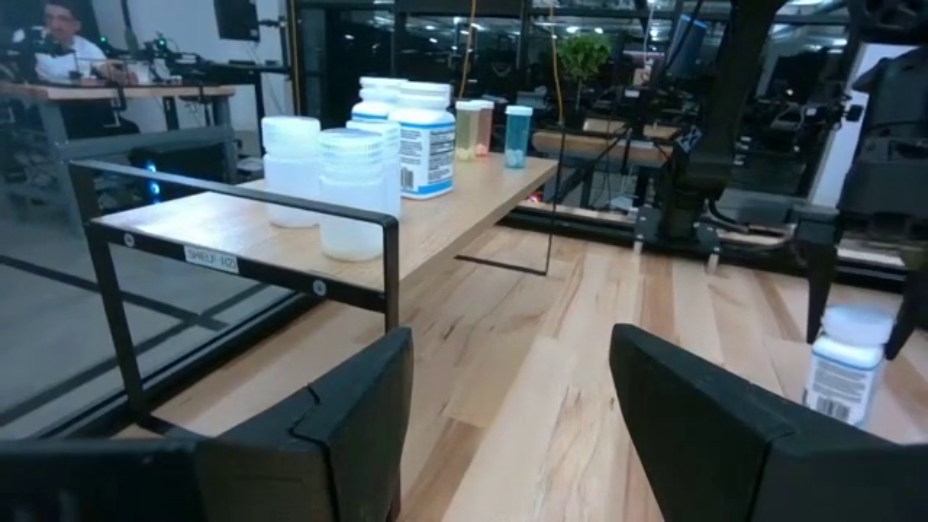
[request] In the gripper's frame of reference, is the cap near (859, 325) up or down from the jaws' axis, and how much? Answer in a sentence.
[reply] The up/down move of the end effector in its own frame that lines it up with the cap near (859, 325) is 0.092 metres down.
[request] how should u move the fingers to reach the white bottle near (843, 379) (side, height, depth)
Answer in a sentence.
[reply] Travel 0.256 metres right, 0.133 metres down and 0.188 metres forward.
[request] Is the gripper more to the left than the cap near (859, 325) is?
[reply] Yes.
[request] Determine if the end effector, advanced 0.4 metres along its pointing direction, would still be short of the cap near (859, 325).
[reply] No.
